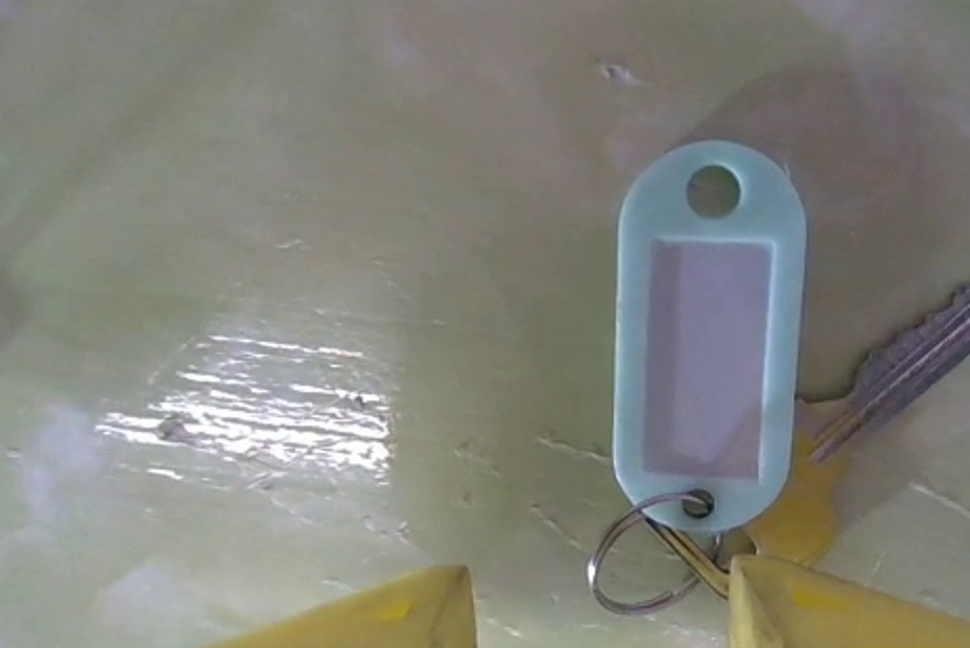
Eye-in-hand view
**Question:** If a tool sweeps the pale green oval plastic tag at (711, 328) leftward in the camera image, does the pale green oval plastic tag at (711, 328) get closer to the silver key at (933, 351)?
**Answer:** no

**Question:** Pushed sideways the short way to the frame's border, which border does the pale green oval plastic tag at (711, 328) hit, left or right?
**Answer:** right

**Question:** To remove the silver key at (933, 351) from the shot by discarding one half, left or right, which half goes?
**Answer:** right

